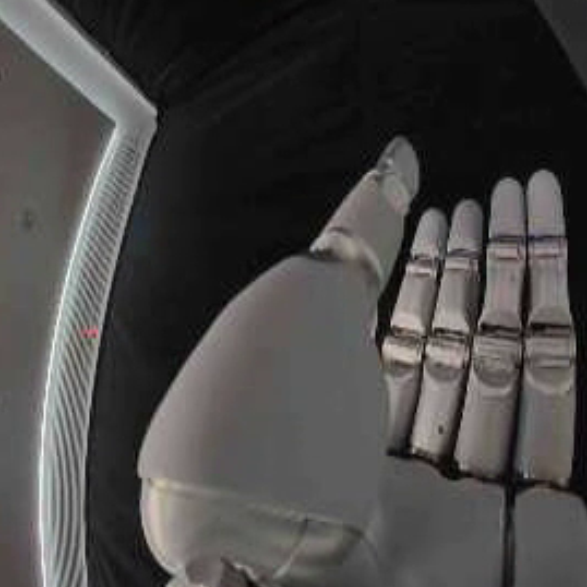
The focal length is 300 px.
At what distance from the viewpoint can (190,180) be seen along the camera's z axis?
1.215 m

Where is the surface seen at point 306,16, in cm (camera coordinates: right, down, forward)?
(2.1, -96.0, 107.0)

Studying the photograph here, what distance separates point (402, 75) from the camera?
72.3cm

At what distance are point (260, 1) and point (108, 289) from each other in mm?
1393

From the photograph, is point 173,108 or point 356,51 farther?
point 173,108

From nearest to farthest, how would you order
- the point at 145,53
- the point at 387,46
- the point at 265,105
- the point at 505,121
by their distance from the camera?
1. the point at 505,121
2. the point at 387,46
3. the point at 265,105
4. the point at 145,53

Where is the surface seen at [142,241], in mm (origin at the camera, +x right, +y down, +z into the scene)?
(-736, -196, 1350)

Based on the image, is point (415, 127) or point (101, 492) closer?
point (415, 127)

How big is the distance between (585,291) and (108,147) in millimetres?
2040

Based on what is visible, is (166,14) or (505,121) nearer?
(505,121)

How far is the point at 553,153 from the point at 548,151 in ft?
0.036

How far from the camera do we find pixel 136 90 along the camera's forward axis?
1.544m

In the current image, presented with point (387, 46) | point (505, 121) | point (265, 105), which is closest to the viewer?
point (505, 121)

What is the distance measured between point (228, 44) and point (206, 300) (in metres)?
1.136

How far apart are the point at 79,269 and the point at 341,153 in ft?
4.604

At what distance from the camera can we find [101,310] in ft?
4.677

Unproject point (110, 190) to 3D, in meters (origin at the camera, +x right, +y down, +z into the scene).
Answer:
(-1.037, -0.441, 1.470)

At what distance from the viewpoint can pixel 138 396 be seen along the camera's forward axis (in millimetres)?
1088

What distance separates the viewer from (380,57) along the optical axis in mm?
785

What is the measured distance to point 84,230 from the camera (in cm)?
137.4

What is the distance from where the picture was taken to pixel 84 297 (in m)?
1.370

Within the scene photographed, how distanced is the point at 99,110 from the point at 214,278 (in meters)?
1.233

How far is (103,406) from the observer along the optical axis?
1257 mm
